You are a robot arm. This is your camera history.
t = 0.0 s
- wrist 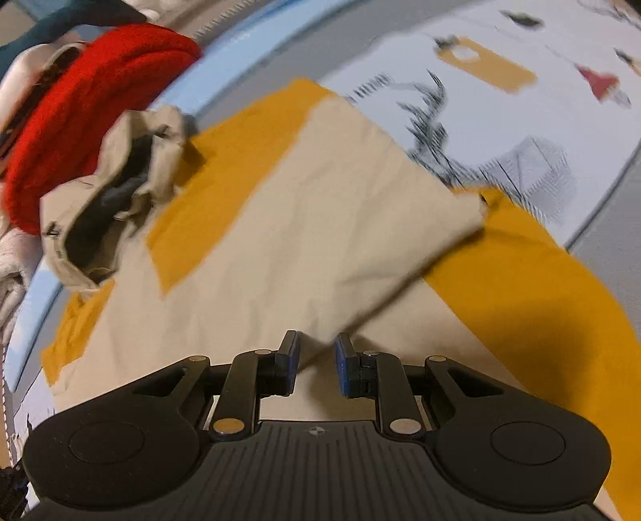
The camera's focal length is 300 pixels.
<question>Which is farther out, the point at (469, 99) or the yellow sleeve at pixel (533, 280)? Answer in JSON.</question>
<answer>{"answer": "point at (469, 99)"}</answer>
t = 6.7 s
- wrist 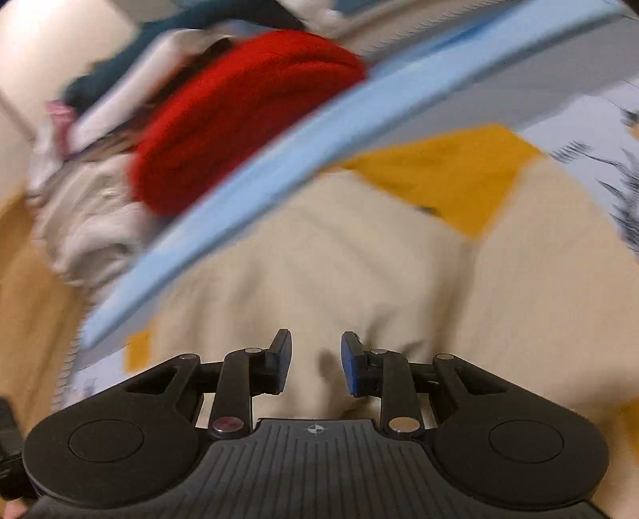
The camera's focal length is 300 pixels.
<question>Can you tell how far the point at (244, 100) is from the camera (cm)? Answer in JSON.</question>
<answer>{"answer_cm": 50.4}</answer>
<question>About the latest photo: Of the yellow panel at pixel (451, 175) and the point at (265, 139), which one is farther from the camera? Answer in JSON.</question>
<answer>{"answer": "point at (265, 139)"}</answer>
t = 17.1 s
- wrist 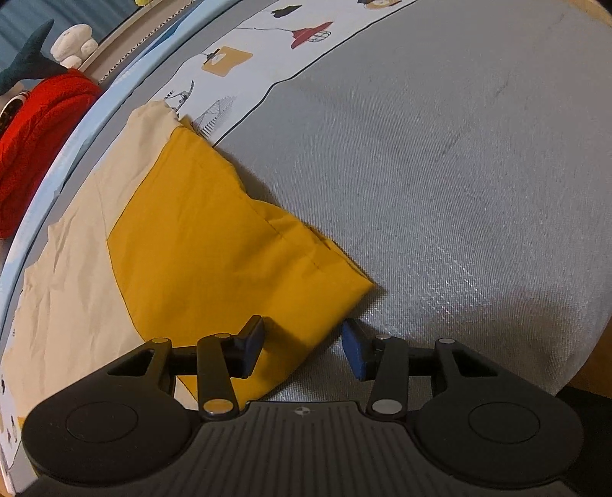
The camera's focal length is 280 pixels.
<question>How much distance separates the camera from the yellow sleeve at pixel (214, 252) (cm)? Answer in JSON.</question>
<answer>{"answer_cm": 17.6}</answer>
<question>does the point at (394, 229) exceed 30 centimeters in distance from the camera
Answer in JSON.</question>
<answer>{"answer": false}</answer>
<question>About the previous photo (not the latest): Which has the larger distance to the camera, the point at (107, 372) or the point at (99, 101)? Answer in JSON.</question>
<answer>{"answer": "point at (99, 101)"}</answer>
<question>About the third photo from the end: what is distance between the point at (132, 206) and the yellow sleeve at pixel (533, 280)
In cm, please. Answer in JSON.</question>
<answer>{"answer_cm": 39.9}</answer>
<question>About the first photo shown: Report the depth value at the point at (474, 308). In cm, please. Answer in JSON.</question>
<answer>{"answer_cm": 15.0}</answer>
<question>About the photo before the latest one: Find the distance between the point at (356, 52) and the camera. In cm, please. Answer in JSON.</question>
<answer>{"answer_cm": 83.7}</answer>
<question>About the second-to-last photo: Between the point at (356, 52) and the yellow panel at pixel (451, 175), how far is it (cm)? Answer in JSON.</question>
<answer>{"answer_cm": 92.0}</answer>
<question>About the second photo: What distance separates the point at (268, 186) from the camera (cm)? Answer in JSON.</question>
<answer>{"answer_cm": 50.5}</answer>
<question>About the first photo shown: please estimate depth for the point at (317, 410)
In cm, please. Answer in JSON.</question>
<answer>{"answer_cm": 16.5}</answer>
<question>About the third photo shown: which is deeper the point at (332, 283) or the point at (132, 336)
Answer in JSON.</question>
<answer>{"answer": "point at (132, 336)"}</answer>
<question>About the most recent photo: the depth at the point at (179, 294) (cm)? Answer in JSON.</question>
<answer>{"answer_cm": 18.0}</answer>
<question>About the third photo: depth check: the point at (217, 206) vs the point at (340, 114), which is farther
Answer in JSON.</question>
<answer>{"answer": "point at (340, 114)"}</answer>
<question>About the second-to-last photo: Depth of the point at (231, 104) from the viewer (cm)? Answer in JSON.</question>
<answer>{"answer_cm": 50.7}</answer>
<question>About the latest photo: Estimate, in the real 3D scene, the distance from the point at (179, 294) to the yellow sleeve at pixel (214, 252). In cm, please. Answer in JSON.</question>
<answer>{"answer_cm": 4.0}</answer>
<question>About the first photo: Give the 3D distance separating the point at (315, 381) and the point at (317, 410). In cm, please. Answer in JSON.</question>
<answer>{"answer_cm": 1.8}</answer>
